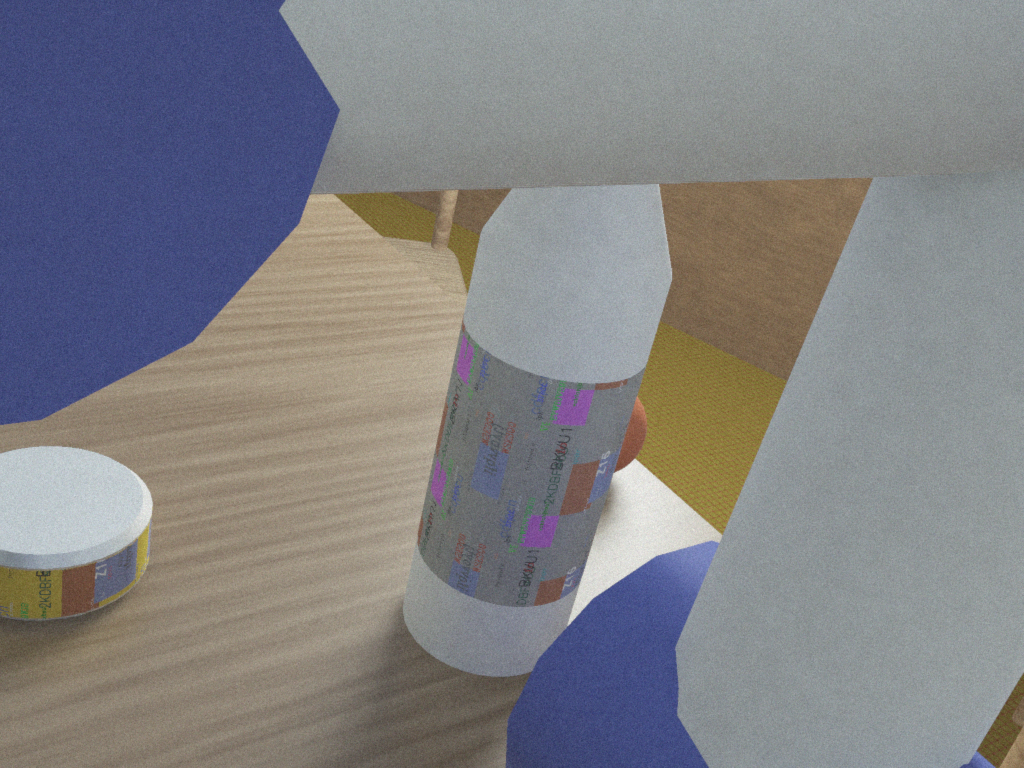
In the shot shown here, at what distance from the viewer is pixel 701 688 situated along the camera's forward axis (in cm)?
30.1

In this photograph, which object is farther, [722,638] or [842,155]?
[722,638]

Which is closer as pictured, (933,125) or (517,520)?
(933,125)

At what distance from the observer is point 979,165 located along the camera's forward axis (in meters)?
0.21

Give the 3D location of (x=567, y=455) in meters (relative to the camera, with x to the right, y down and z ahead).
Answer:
(0.022, 0.028, 0.448)

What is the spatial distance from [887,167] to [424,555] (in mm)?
327

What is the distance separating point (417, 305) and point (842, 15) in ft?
2.10

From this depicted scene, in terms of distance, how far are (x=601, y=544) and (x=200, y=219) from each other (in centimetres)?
46.4

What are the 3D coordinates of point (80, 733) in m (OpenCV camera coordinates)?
(-0.161, 0.131, 0.430)

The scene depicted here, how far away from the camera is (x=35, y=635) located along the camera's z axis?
1.535ft

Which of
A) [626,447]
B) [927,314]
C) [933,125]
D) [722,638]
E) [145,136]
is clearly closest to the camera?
[145,136]

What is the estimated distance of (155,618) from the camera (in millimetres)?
490

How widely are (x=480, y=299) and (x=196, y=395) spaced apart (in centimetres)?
27.0

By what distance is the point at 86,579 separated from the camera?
470 millimetres

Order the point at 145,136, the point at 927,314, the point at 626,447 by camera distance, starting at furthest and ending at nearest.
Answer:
1. the point at 626,447
2. the point at 927,314
3. the point at 145,136

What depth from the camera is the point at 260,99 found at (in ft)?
0.52

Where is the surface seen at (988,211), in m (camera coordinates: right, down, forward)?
(0.094, -0.034, 0.228)

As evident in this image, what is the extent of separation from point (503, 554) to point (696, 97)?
0.31 metres

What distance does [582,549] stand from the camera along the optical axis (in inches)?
19.17

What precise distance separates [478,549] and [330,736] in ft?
0.31

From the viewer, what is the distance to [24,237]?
149 mm

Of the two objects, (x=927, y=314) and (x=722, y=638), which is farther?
(x=722, y=638)

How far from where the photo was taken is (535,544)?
46.8 cm
